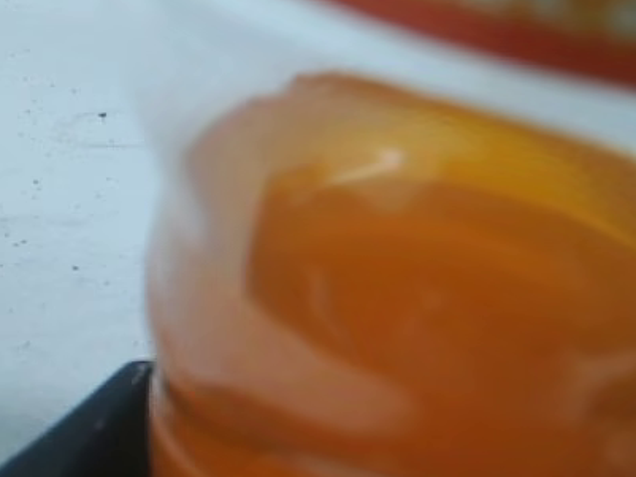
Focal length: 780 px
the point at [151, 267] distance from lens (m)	0.21
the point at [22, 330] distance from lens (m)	0.20
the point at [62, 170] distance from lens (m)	0.24
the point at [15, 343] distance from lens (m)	0.19
